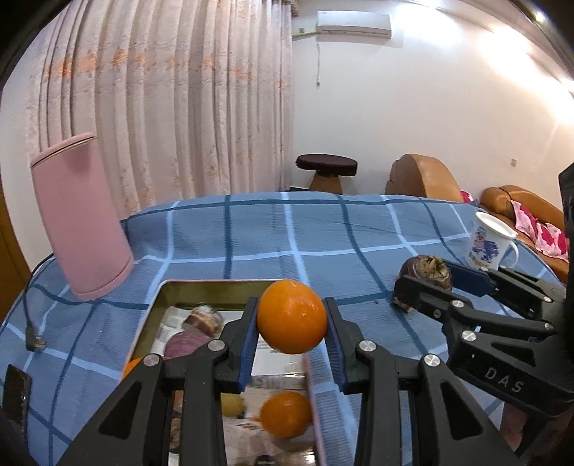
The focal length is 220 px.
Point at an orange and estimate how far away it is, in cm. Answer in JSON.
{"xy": [291, 317], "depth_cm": 9.4}
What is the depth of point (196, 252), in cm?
33.9
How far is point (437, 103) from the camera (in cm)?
166.2
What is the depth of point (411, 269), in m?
0.132
